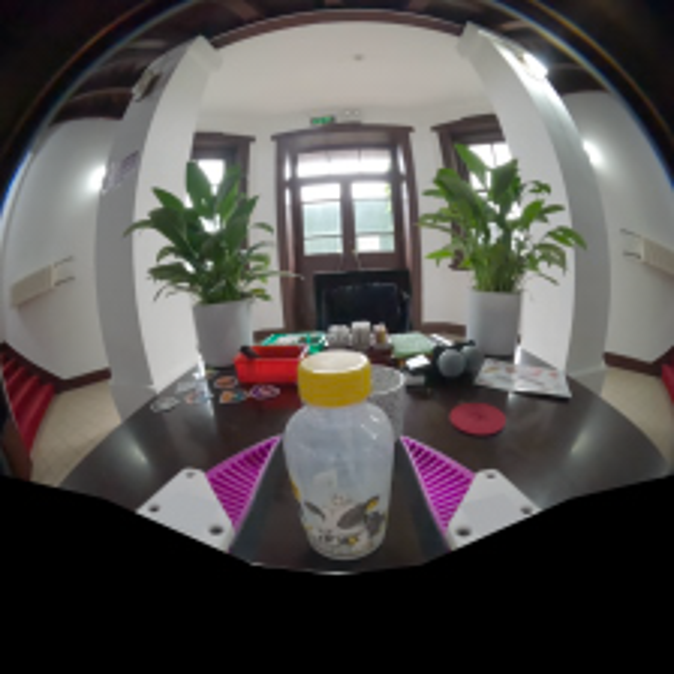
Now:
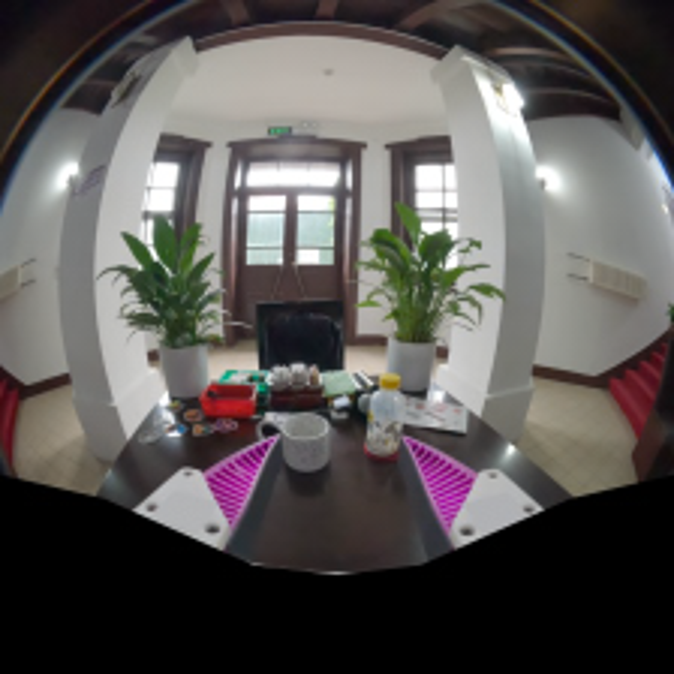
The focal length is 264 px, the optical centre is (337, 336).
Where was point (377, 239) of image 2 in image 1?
[441, 180]
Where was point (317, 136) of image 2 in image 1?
[362, 123]
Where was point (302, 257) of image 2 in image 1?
[362, 244]
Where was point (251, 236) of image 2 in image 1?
[307, 227]
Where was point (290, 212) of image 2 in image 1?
[345, 200]
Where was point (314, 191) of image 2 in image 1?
[367, 178]
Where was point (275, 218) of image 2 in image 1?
[330, 207]
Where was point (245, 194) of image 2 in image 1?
[296, 185]
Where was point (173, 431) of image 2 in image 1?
[195, 399]
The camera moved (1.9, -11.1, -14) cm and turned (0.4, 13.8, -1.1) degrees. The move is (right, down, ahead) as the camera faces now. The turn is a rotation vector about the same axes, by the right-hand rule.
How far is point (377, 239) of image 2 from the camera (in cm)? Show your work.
Match in image 1: (441, 180)
Lens distortion: too large to triangulate
Estimated depth ≈ 75.4 cm
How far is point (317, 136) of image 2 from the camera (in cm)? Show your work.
Match in image 1: (362, 123)
Lens distortion: too large to triangulate
Estimated depth ≈ 282.5 cm
